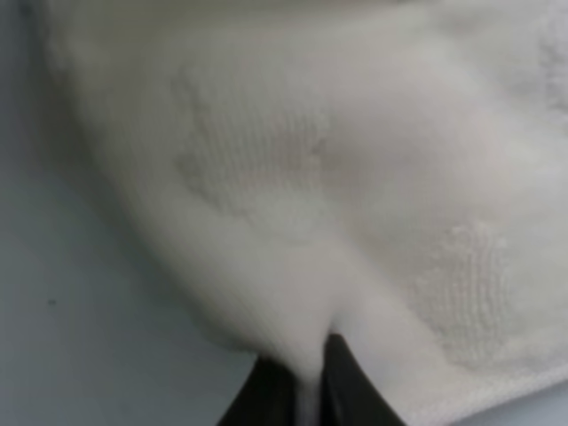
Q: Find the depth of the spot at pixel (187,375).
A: It's roughly 14.3 cm from the lens.
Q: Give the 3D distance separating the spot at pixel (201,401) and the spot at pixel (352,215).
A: Approximately 6.4 cm.
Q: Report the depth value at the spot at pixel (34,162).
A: I'd say 12.9 cm.
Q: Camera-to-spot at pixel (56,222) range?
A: Roughly 13.2 cm from the viewpoint.
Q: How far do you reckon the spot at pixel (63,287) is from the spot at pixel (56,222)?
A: My estimate is 1.6 cm.
